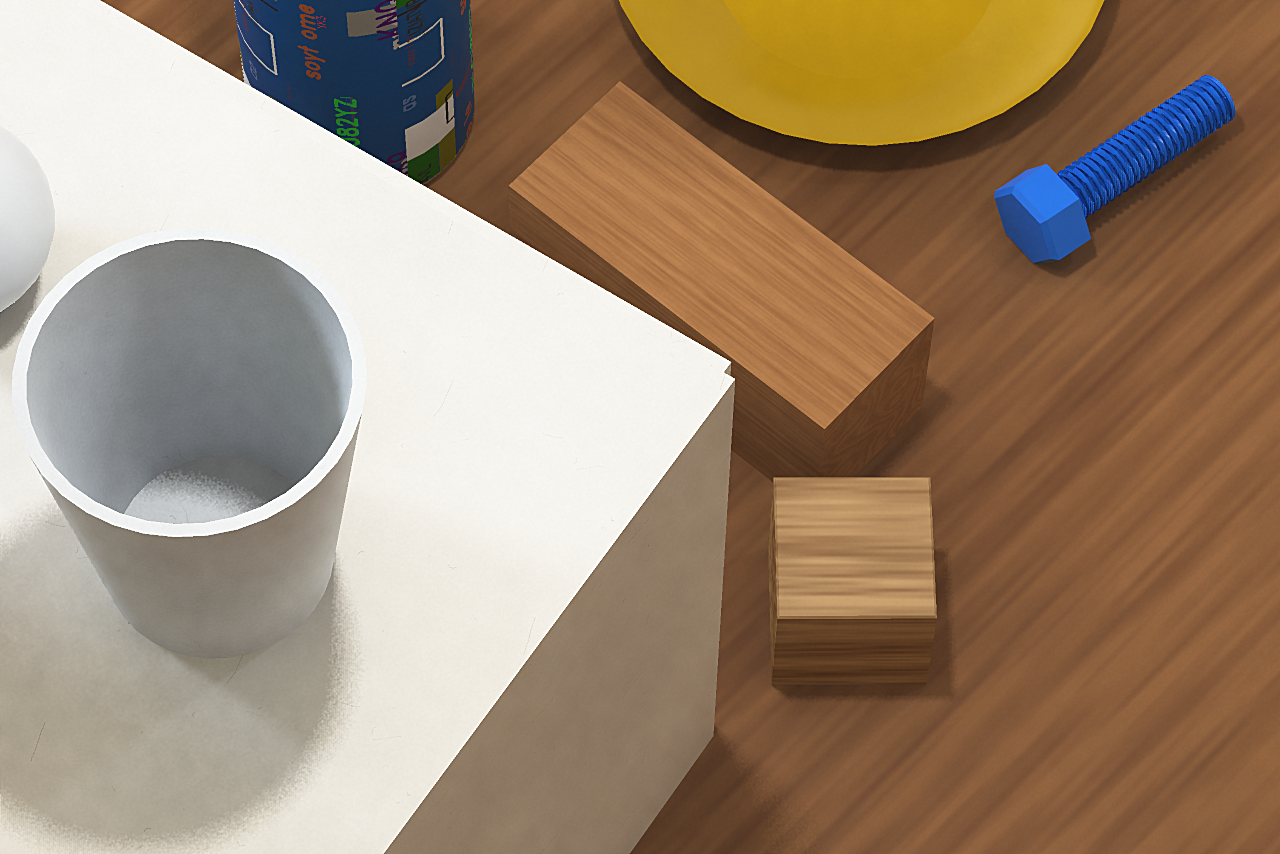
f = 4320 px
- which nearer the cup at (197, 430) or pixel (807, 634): the cup at (197, 430)
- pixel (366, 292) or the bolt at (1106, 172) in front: pixel (366, 292)
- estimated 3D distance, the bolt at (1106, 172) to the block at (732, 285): 0.127 m
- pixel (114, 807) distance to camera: 0.945 m
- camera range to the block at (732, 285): 1.181 m
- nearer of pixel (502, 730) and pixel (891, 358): pixel (502, 730)
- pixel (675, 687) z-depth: 1.103 m
